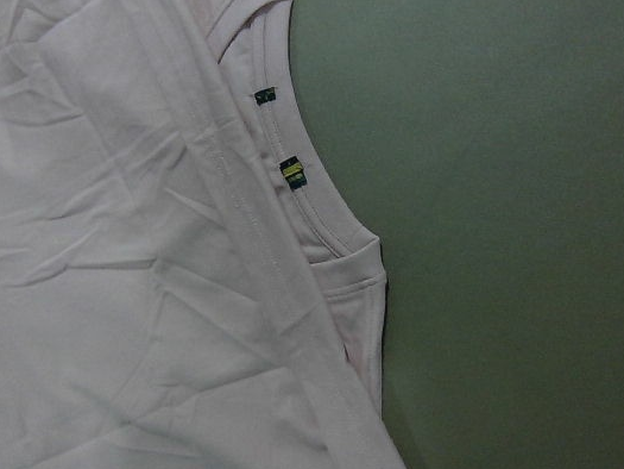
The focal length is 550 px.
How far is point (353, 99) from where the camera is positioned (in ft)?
1.030

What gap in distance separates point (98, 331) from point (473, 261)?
0.245 meters

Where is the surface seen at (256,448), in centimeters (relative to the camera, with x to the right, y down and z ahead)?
(-3.3, 12.7, 32.5)

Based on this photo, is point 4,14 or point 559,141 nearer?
point 559,141

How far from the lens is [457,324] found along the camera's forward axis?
0.959 feet

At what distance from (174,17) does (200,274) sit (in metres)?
0.163

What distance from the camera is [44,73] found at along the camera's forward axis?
15.16 inches

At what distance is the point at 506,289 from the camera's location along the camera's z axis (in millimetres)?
285

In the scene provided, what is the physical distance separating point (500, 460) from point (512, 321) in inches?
2.82

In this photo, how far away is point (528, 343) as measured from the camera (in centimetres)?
28.1

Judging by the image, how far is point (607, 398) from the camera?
26.8 cm

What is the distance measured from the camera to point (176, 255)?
13.67 inches

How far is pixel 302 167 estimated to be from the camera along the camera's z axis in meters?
0.322

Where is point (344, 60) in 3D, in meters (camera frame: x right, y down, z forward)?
(0.018, -0.100, 0.316)

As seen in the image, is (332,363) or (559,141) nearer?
(559,141)

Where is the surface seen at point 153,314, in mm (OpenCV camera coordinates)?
(-102, 52, 351)

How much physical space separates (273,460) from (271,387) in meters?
0.043

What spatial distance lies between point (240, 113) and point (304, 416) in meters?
0.183

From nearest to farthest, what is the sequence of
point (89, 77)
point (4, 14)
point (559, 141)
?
point (559, 141) → point (89, 77) → point (4, 14)

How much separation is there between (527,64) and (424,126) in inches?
2.31

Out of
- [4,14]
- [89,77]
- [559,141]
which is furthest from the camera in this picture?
[4,14]

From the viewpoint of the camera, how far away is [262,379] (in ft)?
1.066

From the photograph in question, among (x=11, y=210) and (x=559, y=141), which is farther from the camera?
(x=11, y=210)
